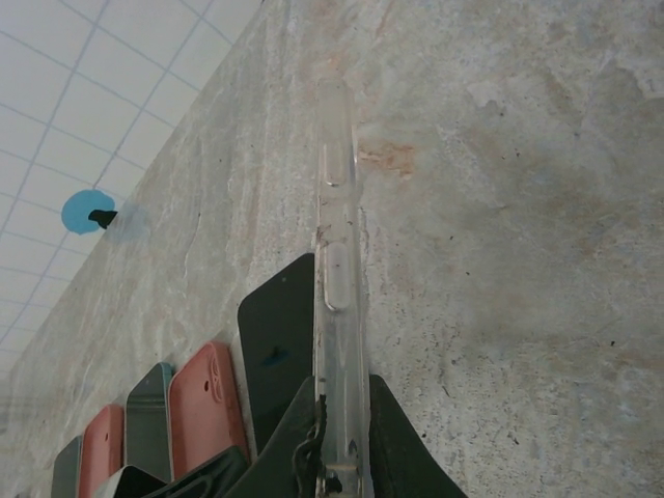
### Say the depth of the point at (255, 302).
approx. 25.6 cm

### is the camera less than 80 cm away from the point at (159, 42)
yes

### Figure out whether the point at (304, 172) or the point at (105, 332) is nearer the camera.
the point at (304, 172)

